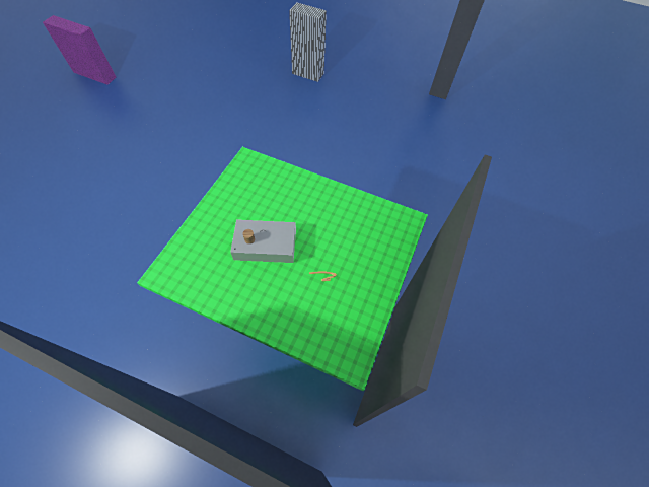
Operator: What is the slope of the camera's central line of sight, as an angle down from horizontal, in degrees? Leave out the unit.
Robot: 60
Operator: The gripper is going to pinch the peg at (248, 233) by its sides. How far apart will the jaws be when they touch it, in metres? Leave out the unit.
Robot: 0.03
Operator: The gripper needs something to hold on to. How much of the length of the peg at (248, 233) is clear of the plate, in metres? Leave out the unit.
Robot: 0.04
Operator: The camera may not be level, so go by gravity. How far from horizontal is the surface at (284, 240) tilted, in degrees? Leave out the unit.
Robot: 0
